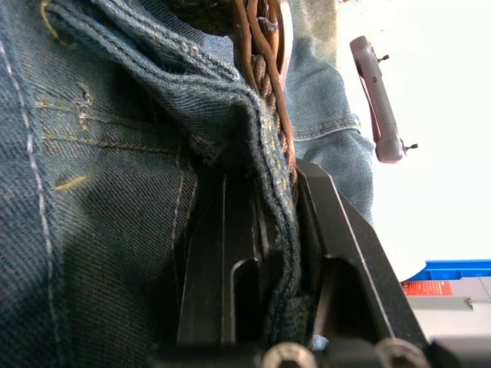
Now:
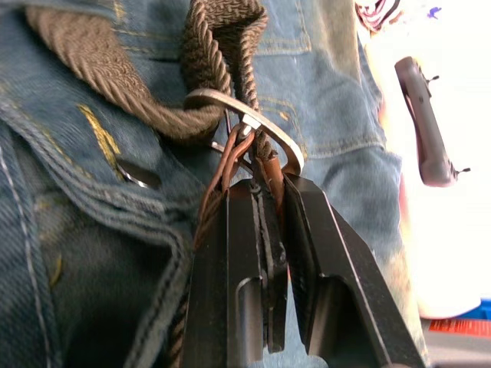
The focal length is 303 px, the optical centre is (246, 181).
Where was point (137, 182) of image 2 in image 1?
moved
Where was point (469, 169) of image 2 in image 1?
[417, 145]
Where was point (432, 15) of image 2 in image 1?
out of view
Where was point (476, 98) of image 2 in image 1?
[421, 78]
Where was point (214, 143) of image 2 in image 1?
hidden
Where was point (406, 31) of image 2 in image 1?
[359, 11]
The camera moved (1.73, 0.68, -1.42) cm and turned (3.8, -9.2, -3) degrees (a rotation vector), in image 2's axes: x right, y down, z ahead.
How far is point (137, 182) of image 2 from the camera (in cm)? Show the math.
Same point in image 1: it moved, so can't triangulate
Depth ≈ 9.0 cm
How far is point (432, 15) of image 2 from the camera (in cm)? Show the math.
Same point in image 1: out of view, so can't triangulate
Depth ≈ 49.0 cm
